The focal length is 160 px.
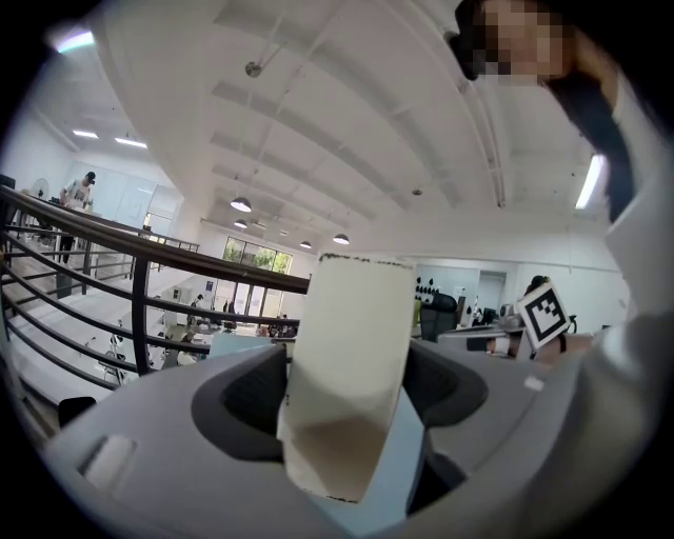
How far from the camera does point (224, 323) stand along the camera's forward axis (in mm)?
5508

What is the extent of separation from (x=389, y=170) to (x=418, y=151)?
962 millimetres

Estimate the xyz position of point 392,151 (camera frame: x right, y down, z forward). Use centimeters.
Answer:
(99.9, -221.9, 258.3)

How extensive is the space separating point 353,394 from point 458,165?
365.3cm

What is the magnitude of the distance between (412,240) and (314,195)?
3.154 m

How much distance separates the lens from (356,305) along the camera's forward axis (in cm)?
10.0

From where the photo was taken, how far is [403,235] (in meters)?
4.339

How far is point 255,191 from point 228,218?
1789 mm

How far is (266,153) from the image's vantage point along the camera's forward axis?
317.4 centimetres

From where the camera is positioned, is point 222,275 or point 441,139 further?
point 441,139

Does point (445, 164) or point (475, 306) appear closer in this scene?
point (445, 164)

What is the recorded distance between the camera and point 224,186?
13.900 ft

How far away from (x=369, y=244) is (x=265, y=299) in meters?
4.830

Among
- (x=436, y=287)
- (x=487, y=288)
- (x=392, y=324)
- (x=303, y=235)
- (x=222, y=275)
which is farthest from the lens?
(x=303, y=235)

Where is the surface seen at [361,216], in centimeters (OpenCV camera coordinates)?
(71.2, -166.0, 512.4)

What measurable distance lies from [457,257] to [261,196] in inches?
234.96

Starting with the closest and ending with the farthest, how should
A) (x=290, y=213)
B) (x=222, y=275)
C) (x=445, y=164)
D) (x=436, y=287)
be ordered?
(x=222, y=275) < (x=445, y=164) < (x=436, y=287) < (x=290, y=213)

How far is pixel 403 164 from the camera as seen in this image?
282.6 centimetres

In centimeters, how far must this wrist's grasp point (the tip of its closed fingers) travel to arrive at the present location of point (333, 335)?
2.0

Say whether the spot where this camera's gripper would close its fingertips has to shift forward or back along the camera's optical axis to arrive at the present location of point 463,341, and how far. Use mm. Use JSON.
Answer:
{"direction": "forward", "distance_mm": 69}

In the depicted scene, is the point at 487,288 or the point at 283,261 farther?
the point at 283,261

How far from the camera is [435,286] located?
15.828 ft

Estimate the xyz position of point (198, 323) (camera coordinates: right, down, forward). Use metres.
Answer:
(-5.141, 2.099, 4.426)

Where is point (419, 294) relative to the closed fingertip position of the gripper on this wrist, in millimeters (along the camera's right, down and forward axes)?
(2785, 944, 5098)

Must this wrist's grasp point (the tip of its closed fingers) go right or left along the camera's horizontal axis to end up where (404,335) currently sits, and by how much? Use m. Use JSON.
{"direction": "right", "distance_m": 0.034}

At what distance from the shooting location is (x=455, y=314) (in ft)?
4.489

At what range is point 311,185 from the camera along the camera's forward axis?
157.89 inches
